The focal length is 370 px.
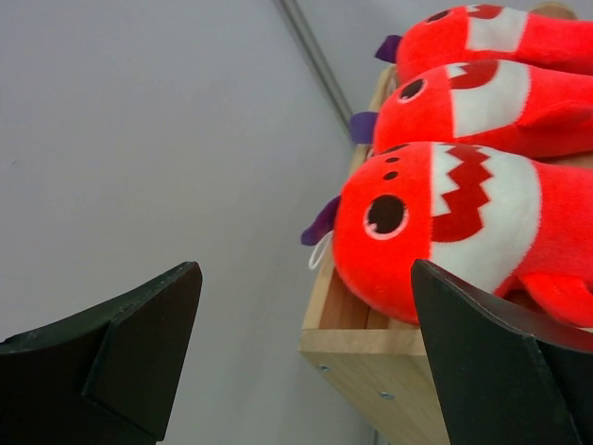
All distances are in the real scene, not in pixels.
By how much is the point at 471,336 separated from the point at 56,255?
329 mm

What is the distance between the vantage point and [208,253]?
1.471 ft

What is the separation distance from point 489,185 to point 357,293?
9.2 cm

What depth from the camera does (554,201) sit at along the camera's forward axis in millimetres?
181

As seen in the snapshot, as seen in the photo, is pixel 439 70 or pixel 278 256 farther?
pixel 278 256

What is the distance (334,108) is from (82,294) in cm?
64.2

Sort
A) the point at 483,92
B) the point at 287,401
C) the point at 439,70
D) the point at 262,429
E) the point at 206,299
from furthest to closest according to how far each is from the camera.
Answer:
the point at 287,401 > the point at 262,429 > the point at 206,299 > the point at 439,70 > the point at 483,92

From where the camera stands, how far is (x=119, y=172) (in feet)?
1.219

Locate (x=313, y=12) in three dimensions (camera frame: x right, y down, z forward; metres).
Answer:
(0.033, -0.401, 0.698)

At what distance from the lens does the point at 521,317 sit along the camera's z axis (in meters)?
0.085

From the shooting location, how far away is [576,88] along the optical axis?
25.6cm

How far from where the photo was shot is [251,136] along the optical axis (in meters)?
0.558

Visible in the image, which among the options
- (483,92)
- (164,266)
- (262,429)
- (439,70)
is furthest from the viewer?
(262,429)

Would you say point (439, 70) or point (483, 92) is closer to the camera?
point (483, 92)

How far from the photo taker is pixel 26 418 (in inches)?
2.47

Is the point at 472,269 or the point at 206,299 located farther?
the point at 206,299

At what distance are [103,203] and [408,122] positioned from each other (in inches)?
11.20

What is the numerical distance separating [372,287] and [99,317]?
0.140 metres

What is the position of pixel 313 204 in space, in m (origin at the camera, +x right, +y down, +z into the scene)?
(0.032, -0.032, 0.669)

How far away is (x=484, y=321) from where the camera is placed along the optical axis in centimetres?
8.7

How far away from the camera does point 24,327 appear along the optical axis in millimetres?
284

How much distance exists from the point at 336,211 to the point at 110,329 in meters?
0.161

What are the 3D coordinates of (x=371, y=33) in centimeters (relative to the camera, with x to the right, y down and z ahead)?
(14.4, -36.1, 69.8)
